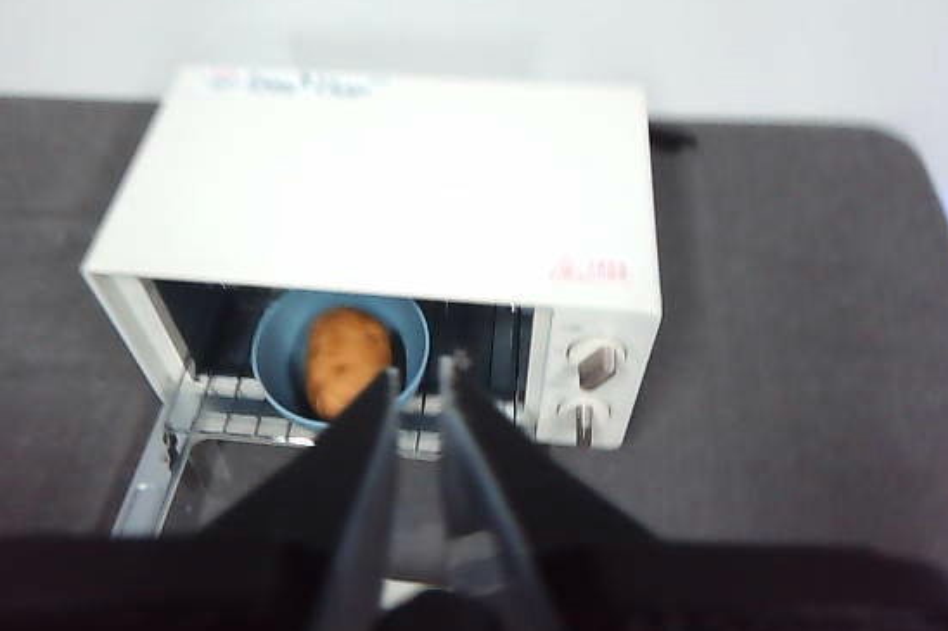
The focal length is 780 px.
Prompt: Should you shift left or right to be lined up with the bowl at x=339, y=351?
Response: It's left for the bowl.

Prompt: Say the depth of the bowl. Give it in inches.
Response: It's about 20.1 inches away.

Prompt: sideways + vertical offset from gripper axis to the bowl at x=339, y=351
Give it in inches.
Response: Shift 2.2 inches left and 7.2 inches down.

